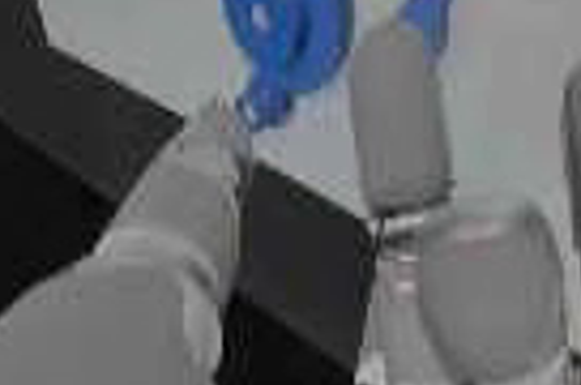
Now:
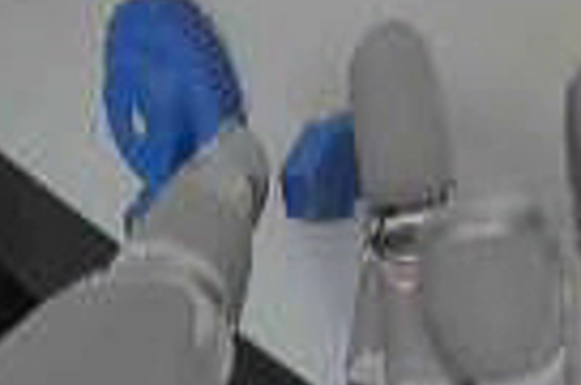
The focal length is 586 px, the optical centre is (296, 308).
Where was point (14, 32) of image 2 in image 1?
out of view
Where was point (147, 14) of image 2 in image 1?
out of view
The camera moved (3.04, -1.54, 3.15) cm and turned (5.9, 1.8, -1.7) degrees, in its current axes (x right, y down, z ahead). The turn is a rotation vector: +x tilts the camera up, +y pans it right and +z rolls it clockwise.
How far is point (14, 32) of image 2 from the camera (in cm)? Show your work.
Same point in image 1: out of view, so can't triangulate
Depth by eye ≈ 22.0 cm
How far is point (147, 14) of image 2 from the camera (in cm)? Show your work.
Same point in image 1: out of view, so can't triangulate
Depth by eye ≈ 15.4 cm
